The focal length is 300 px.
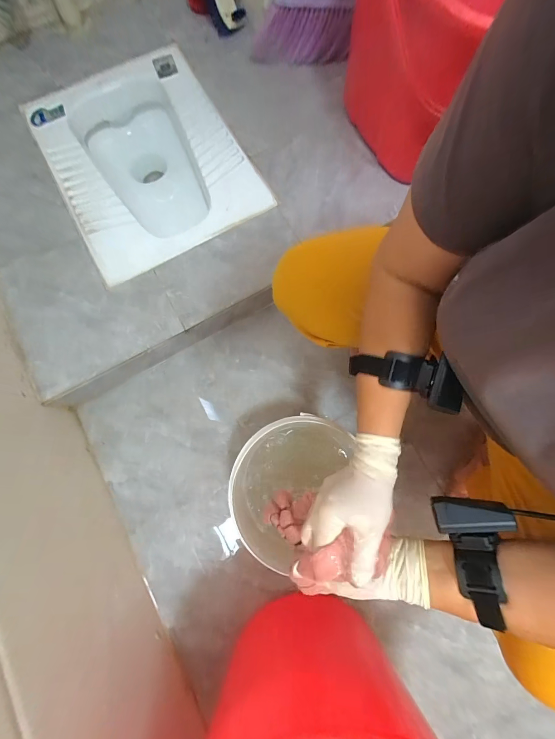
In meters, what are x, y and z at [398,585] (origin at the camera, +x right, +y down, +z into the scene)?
(0.122, 0.218, 0.304)

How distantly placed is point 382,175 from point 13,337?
32.83 inches

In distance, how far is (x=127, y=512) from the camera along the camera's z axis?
2.029 ft

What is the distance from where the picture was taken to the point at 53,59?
82.1 centimetres

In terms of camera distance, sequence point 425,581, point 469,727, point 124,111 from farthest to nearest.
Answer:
point 124,111 > point 469,727 > point 425,581

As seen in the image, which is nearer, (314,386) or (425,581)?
(425,581)

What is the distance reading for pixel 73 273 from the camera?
631 mm

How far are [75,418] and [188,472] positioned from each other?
272mm

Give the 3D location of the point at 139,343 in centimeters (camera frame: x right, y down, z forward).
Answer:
(-27.5, -5.1, 60.0)

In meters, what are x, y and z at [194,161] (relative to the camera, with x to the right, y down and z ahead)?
(-0.196, -0.490, 0.710)

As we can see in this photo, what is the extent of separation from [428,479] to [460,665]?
1.052 ft

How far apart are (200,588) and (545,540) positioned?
56.4 cm

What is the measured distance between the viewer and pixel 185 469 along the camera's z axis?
635mm

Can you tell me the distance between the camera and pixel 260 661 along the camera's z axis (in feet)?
1.363

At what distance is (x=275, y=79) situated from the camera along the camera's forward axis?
0.685 metres

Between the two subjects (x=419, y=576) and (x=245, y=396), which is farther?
(x=245, y=396)

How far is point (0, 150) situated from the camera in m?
0.685

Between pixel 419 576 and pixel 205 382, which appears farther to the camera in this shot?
pixel 205 382

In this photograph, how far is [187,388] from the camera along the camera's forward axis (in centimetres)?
67.3

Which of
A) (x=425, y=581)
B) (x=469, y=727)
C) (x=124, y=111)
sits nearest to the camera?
(x=425, y=581)

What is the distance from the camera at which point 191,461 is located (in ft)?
2.094

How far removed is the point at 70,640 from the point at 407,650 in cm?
55.7

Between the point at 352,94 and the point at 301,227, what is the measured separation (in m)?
0.426
